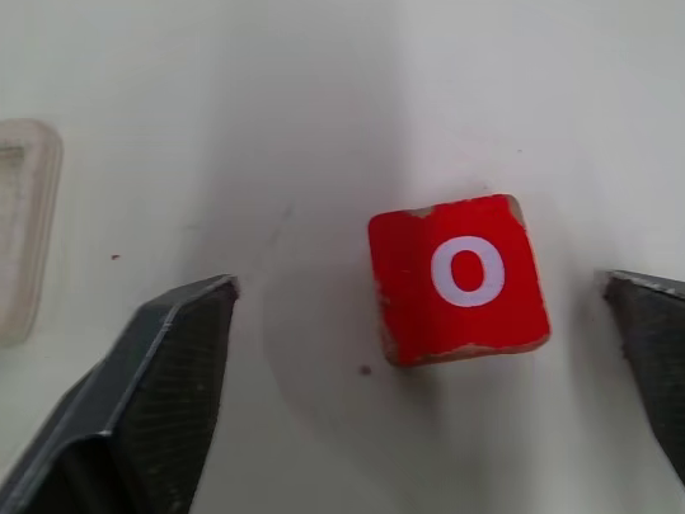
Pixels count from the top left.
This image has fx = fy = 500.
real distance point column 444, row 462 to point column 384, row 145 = 3 inches
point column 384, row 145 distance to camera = 5 inches
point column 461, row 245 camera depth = 4 inches
